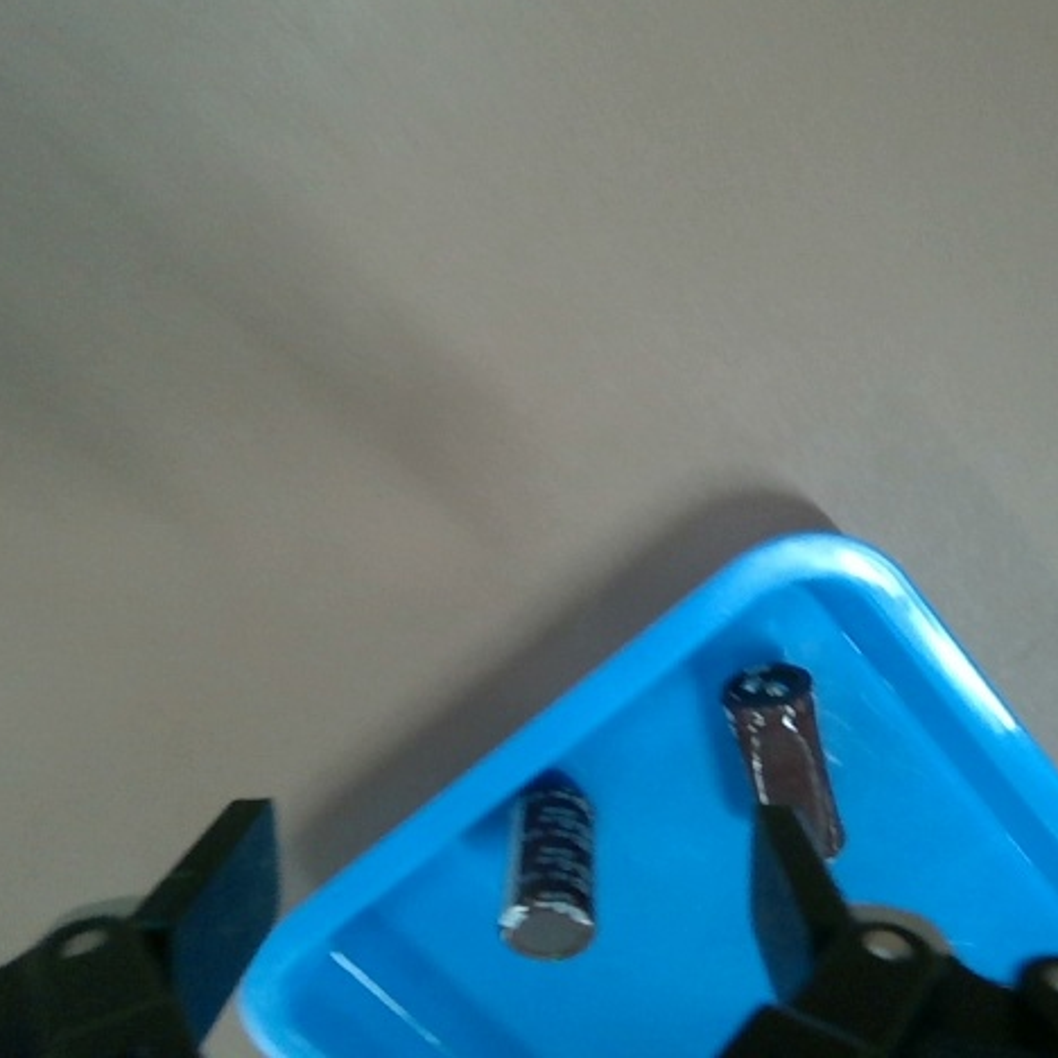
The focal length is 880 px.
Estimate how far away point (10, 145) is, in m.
0.248
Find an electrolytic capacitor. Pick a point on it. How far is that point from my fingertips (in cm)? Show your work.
Where the fingertips would meet: pixel (512, 856), depth ≈ 16.4 cm
Electrolytic capacitor: pixel (548, 921), depth ≈ 25.7 cm
Forward = object depth - fingertip depth = 25.7 - 16.4 = 9.3 cm
Right of the fingertips ≈ 0.5 cm
Down from the fingertips ≈ 5.5 cm
Straight-line distance = sqrt(forward^2 + right^2 + down^2) = sqrt(9.3^2 + 0.5^2 + 5.5^2) = 10.8 cm
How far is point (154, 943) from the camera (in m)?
0.114
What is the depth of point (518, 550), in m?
0.285
